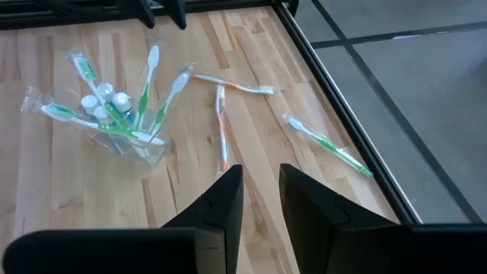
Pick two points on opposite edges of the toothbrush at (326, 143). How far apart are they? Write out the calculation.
Real span ≈ 19.9 cm
Edges: (284, 115), (372, 174)
Span in pixels = √((372 - 284)² + (174 - 115)²) = 106 px
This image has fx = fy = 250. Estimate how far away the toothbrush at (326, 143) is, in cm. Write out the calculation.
Distance = focal length · real span / span in pixels = 250 · 19.9 / 106 = 46.9 cm
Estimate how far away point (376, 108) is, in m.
1.678
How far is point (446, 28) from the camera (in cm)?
227.0
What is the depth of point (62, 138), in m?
0.426
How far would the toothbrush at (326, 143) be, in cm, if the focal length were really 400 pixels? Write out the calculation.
Distance = focal length · real span / span in pixels = 400 · 19.9 / 106 = 75.1 cm
